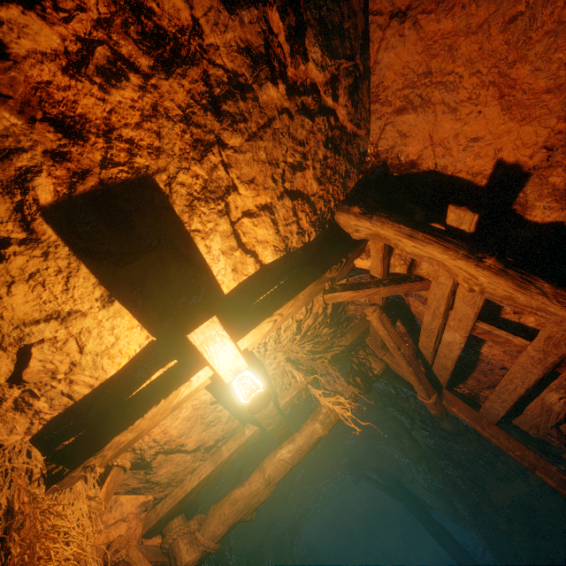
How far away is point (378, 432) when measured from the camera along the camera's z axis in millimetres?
8758

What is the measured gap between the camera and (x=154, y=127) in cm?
174

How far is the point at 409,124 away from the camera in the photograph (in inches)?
110

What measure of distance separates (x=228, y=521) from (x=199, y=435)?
1.27 m

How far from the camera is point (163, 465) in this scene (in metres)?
3.50

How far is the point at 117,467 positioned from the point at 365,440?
8386 mm

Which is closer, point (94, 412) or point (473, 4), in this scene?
point (473, 4)

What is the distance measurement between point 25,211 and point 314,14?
2418 millimetres

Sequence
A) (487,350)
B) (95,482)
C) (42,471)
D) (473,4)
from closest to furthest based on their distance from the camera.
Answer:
(473,4), (42,471), (95,482), (487,350)

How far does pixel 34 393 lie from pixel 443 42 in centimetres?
420

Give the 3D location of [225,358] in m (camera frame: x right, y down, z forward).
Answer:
(-0.54, 0.70, 2.63)

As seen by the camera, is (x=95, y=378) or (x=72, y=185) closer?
(x=72, y=185)

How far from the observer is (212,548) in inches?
145

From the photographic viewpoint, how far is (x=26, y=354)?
2.02m

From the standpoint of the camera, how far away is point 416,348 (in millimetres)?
4504

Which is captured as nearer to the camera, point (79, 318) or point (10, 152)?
point (10, 152)

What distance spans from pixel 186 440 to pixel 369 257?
325 centimetres

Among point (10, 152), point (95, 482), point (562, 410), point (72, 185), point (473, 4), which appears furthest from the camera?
point (562, 410)

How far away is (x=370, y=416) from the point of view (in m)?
8.77

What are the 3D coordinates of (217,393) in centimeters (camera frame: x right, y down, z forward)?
(-84, 143, 366)

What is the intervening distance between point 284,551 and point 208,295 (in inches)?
409

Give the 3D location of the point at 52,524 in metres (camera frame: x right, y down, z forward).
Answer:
(-1.48, 1.56, 1.82)

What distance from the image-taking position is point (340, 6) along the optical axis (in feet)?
7.39
